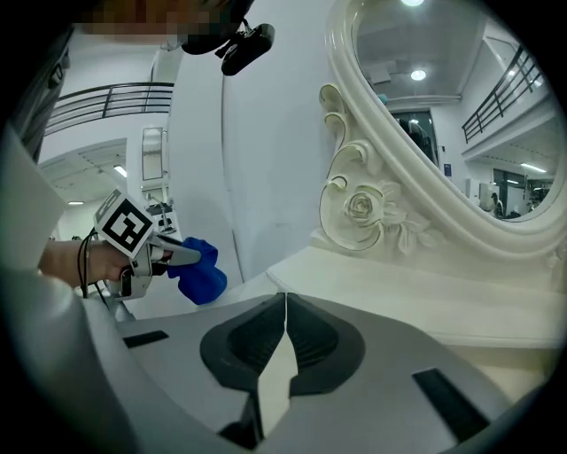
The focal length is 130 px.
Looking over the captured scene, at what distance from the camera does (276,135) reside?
0.336 m

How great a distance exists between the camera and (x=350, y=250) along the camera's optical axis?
0.232m

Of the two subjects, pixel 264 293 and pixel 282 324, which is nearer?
pixel 282 324

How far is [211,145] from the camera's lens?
0.512m

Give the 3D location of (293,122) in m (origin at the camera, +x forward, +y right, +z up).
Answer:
(0.288, 0.020, 0.274)

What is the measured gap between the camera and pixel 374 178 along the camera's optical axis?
0.180m

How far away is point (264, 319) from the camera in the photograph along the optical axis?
77 mm

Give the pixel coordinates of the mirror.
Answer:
(443, 133)

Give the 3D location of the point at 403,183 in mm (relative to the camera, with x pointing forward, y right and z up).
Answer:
(148, 168, 66)

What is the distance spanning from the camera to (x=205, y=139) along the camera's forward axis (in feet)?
1.605

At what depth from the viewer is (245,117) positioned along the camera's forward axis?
40.5 centimetres

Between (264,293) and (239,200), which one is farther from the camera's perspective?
(239,200)

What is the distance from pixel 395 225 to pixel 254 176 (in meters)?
0.429

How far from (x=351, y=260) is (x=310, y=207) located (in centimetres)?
15.6

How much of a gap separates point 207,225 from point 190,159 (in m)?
0.308

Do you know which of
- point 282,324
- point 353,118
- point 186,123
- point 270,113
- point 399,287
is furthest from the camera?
point 186,123

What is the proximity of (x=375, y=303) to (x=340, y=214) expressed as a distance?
15.7cm

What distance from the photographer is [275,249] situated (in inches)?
18.02
